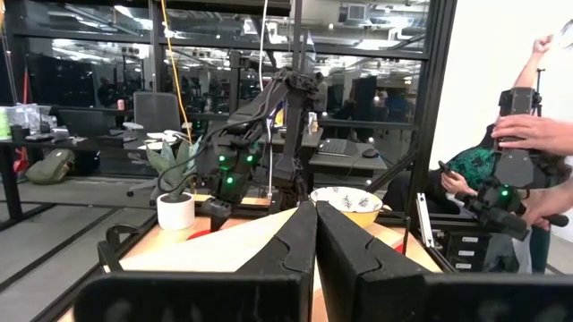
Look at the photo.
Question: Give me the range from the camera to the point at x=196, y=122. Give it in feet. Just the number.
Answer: 11.6

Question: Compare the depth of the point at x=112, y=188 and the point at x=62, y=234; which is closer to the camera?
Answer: point at x=62, y=234

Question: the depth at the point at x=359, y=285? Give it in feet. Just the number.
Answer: 0.2

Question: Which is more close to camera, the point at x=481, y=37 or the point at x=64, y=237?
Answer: point at x=481, y=37

